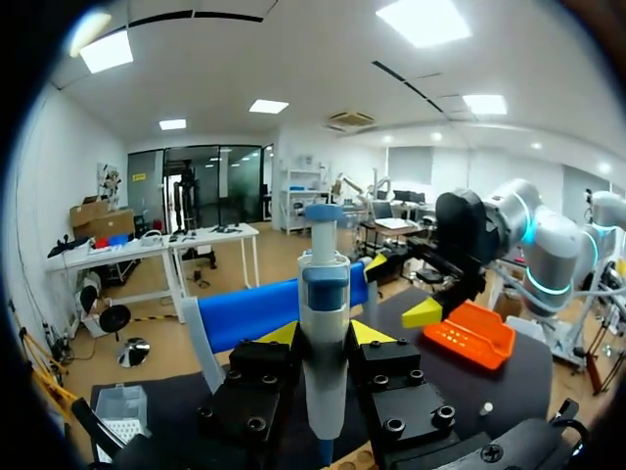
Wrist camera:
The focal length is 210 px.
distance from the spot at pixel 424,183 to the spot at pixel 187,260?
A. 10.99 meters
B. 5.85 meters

B

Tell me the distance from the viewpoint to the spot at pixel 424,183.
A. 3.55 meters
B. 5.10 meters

B

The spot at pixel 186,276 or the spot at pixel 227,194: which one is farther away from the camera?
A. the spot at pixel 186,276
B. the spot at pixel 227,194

B

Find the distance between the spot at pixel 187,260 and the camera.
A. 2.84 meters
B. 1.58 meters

A

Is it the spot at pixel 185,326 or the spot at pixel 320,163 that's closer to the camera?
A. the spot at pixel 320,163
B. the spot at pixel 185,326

B

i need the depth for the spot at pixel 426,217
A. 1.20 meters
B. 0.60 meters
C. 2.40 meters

C

